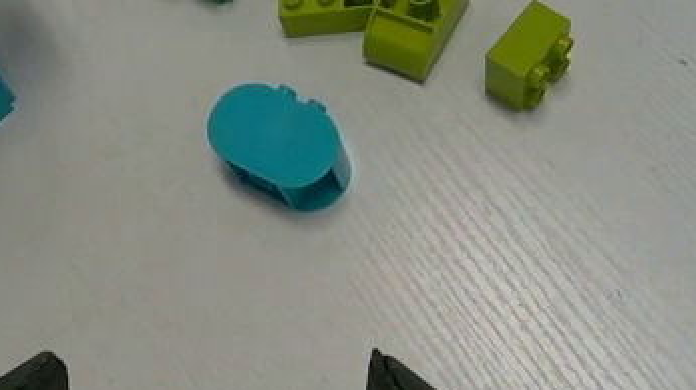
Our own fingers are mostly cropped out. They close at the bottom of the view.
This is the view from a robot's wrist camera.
### How much approach distance remains between the fingertips and the small green brick at pixel (528,61)? No need to be exact. Tell me briefly.
19 cm more.

### So is the small green brick at pixel (528,61) left of the fingers, or right of them? Tell me briefly.
Right, judging by the image.

